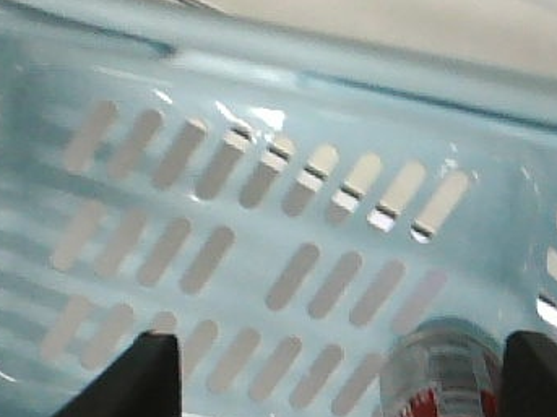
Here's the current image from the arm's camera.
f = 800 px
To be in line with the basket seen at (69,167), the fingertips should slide 11.3 cm to the left.
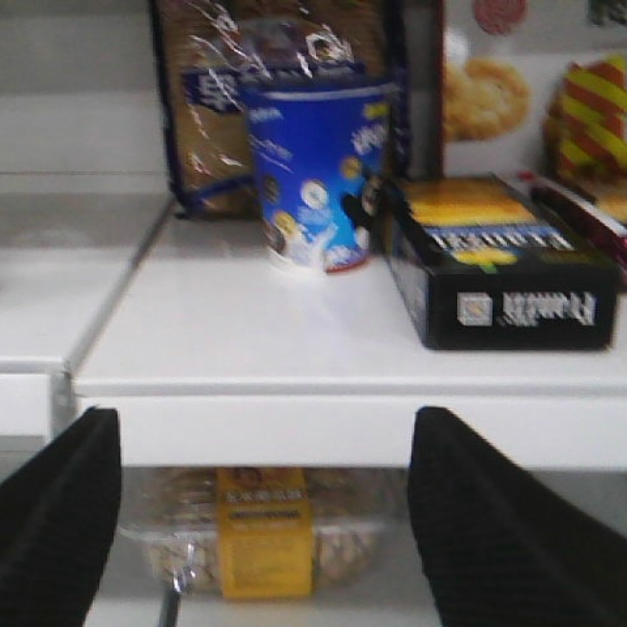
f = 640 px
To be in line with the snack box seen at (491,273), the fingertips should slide 10.1 cm to the right.
